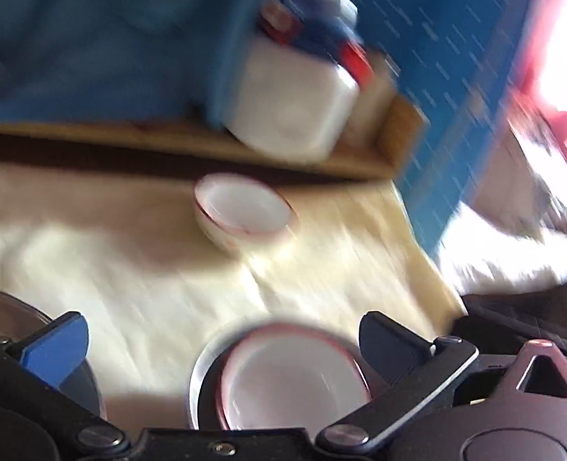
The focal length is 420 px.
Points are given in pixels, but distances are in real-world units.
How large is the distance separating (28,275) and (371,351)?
9.07 inches

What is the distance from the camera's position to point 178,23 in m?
0.346

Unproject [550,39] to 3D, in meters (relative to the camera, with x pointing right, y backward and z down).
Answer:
(1.668, -1.966, -1.106)

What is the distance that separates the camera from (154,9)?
12.10 inches

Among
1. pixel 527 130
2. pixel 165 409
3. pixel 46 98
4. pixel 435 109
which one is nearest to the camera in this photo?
pixel 165 409

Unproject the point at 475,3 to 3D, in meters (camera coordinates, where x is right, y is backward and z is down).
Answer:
(0.253, -0.432, -0.276)

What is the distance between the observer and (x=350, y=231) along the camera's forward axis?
0.433 m

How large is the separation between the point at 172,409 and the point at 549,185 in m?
1.838

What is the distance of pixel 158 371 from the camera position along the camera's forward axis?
9.34 inches

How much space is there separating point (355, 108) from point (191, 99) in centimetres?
17.9

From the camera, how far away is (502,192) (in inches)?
62.79

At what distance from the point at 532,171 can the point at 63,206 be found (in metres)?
1.766

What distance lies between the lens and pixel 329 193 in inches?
17.59

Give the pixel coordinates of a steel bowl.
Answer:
(200,384)

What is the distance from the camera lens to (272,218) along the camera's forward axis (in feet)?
1.247

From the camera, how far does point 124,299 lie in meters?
0.270

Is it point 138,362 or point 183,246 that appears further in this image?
point 183,246

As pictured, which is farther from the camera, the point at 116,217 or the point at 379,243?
the point at 379,243
